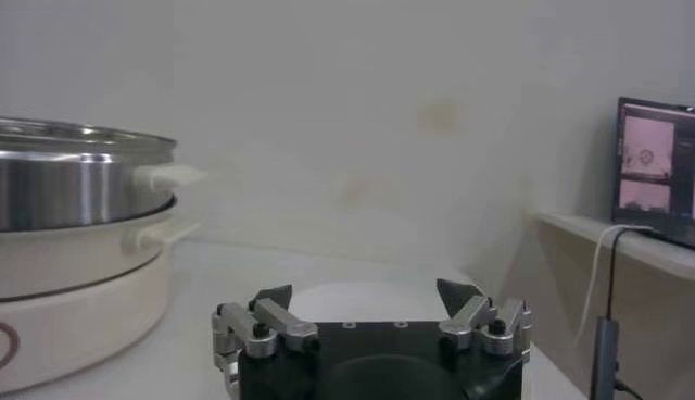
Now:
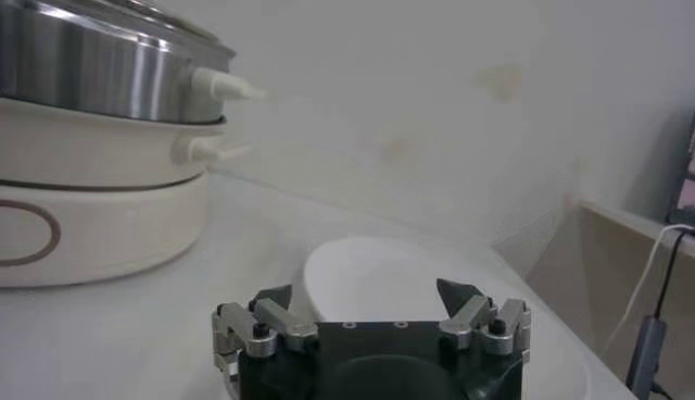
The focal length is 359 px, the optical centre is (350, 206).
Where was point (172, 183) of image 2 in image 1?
[128, 271]
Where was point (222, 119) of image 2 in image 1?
[173, 199]
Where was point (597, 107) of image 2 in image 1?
[530, 126]
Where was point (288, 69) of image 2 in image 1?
[241, 135]
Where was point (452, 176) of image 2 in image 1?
[410, 209]
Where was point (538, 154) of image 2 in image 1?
[485, 177]
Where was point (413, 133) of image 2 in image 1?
[366, 175]
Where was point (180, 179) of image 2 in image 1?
[136, 266]
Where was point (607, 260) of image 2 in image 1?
[571, 264]
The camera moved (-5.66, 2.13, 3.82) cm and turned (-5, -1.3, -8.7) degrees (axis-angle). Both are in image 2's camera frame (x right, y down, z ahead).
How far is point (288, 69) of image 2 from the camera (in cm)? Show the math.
In image 1: (241, 135)
Lens distortion: small
Corrected for the turn = (241, 135) rotated by (5, 1.3, 8.7) degrees = (262, 87)
Shift in x = 262 − 288 = -26 px
Pixels from centre = 262 − 350 = -88 px
Depth = (focal length × move right − pixels from centre × move ahead) / shift = (359 × (-5.66) − (-88) × 3.82) / (-26) = (-2031.94 − (-336.16)) / (-26) = -1695.78 / (-26) = 65.2 cm
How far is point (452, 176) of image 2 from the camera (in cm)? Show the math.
In image 1: (410, 209)
Lens distortion: small
Corrected for the turn = (410, 209) rotated by (5, 1.3, 8.7) degrees = (420, 187)
Shift in x = 420 − 452 = -32 px
Pixels from centre = 420 − 350 = 70 px
Depth = (focal length × move right − pixels from centre × move ahead) / shift = (359 × (-5.66) − 70 × 3.82) / (-32) = (-2031.94 − 267.4) / (-32) = -2299.34 / (-32) = 71.9 cm
